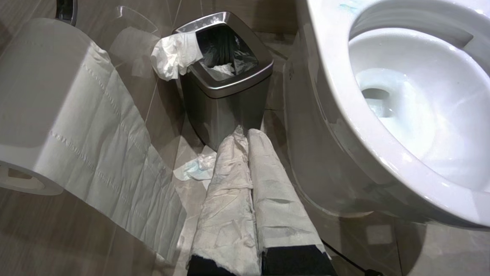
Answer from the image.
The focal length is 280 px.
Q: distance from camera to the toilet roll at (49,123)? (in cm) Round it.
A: roughly 17 centimeters
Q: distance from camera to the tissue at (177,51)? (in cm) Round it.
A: roughly 62 centimeters
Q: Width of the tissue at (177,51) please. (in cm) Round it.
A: roughly 11 centimeters
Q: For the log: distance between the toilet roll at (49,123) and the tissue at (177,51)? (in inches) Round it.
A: roughly 20 inches
